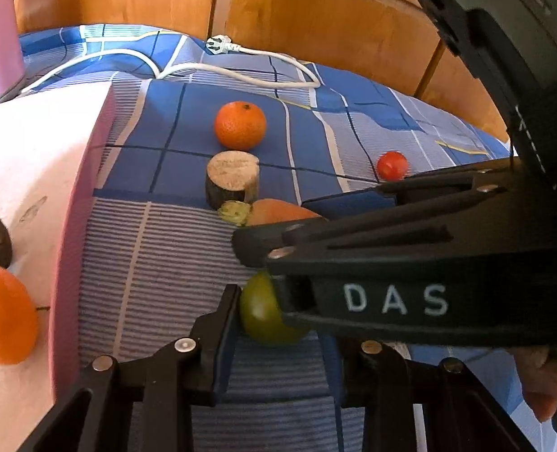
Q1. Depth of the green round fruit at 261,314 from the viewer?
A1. 101mm

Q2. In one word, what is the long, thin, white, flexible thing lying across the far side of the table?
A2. Cable

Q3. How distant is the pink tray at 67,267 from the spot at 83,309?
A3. 23mm

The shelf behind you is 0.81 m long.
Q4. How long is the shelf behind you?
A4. 0.81 m

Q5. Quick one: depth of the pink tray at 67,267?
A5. 88mm

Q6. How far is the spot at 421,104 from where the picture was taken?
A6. 401mm

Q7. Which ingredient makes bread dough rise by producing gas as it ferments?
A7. Yeast

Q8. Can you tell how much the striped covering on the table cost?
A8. No, I can't tell its price.

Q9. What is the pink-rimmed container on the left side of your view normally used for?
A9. It is normally used for holding or carrying small items.

